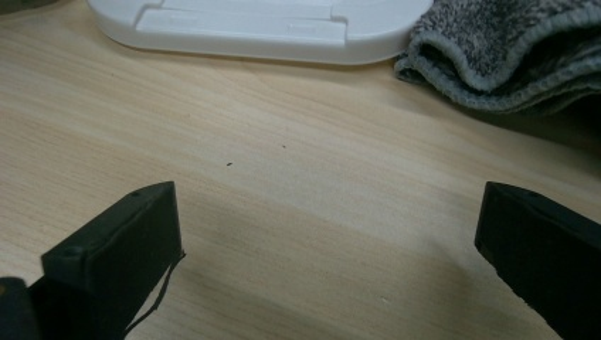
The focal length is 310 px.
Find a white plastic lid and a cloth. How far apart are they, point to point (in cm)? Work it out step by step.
White plastic lid: at (349, 31), depth ~ 13.0 cm
Cloth: at (506, 53), depth ~ 11.0 cm
Difference across the image ~ 5.6 cm
Depth difference = 13.0 - 11.0 = 2.0 cm
Straight-line distance = sqrt(difference across the image**2 + depth difference**2) = sqrt(5.6**2 + 2.0**2) = 5.9 cm
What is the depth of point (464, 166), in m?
0.119
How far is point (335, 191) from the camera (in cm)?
11.4
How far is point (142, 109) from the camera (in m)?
0.131
